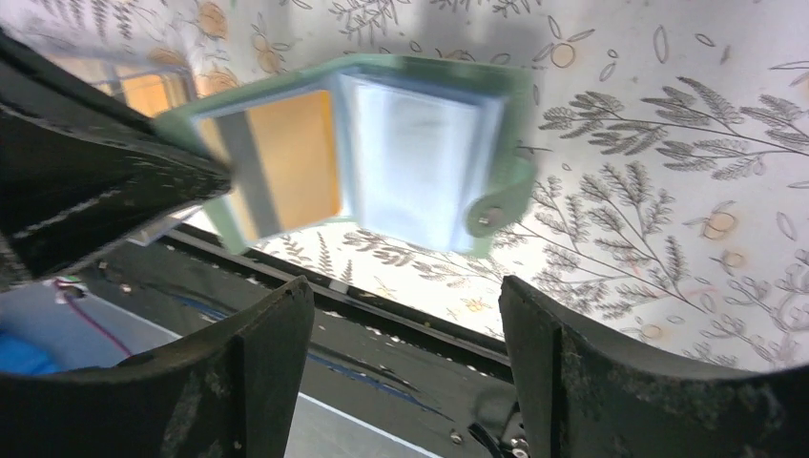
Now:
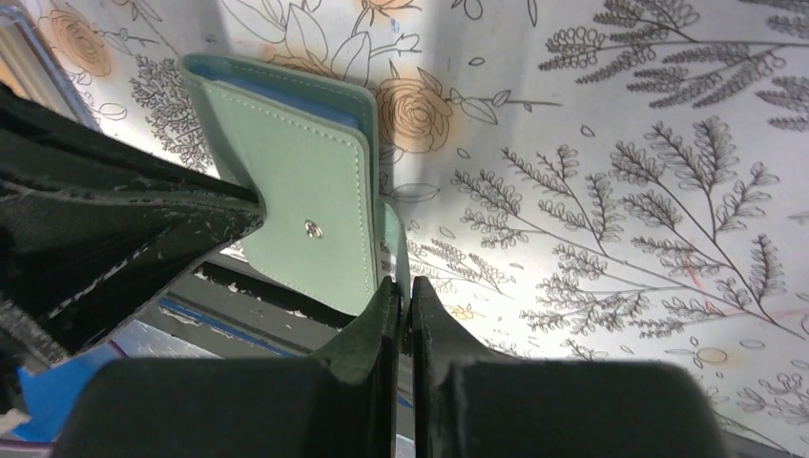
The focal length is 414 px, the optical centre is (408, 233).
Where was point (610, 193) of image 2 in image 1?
[580, 207]
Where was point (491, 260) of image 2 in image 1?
[500, 259]
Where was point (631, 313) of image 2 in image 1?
[596, 299]
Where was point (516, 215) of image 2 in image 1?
[520, 223]
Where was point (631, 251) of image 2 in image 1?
[594, 249]
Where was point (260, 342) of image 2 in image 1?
hidden
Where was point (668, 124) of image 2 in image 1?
[612, 164]
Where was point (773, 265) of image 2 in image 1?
[679, 257]
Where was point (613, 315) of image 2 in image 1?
[584, 301]
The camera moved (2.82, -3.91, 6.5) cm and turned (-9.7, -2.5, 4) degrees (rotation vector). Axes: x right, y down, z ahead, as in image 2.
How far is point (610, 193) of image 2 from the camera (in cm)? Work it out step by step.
Same point in image 1: (580, 207)
Lens distortion: small
Corrected for the turn = (580, 207) rotated by (9.7, 2.5, -4) degrees = (602, 121)
Parallax in y = 121 - 193 = -72 px
Pixels from centre = 121 - 233 = -112 px
Depth = (focal length * move down - pixels from centre * move ahead) / parallax = (414 * (-3.91) - (-112) * 6.5) / (-72) = (-1618.74 - (-728)) / (-72) = -890.74 / (-72) = 12.4 cm
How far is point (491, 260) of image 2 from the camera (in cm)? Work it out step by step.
Same point in image 1: (500, 259)
Lens distortion: small
Corrected for the turn = (500, 259) rotated by (9.7, 2.5, -4) degrees = (519, 181)
Parallax in y = 181 - 260 = -79 px
Pixels from centre = 181 - 233 = -52 px
Depth = (focal length * move down - pixels from centre * move ahead) / parallax = (414 * (-3.91) - (-52) * 6.5) / (-79) = (-1618.74 - (-338)) / (-79) = -1280.74 / (-79) = 16.2 cm
